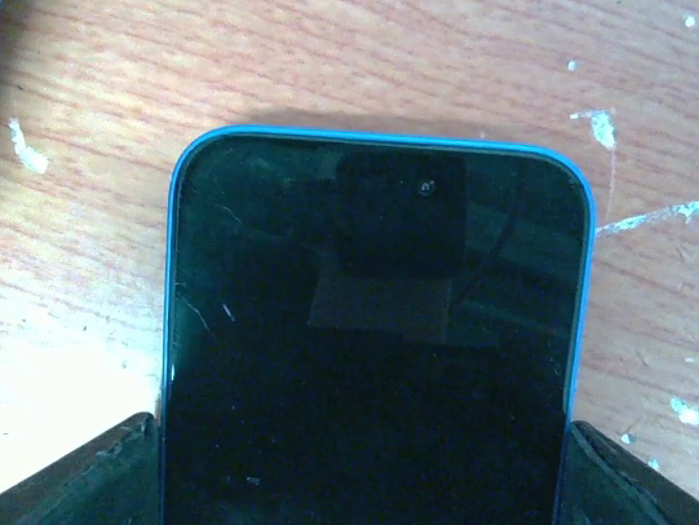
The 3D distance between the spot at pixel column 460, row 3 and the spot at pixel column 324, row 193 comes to 43 mm.
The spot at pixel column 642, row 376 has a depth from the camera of 95 mm.
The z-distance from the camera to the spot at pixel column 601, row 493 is 75 mm.
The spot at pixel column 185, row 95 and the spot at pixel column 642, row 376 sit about 101 mm from each other.
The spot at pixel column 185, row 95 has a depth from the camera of 93 mm.
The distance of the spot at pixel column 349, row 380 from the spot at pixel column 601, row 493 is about 43 mm.
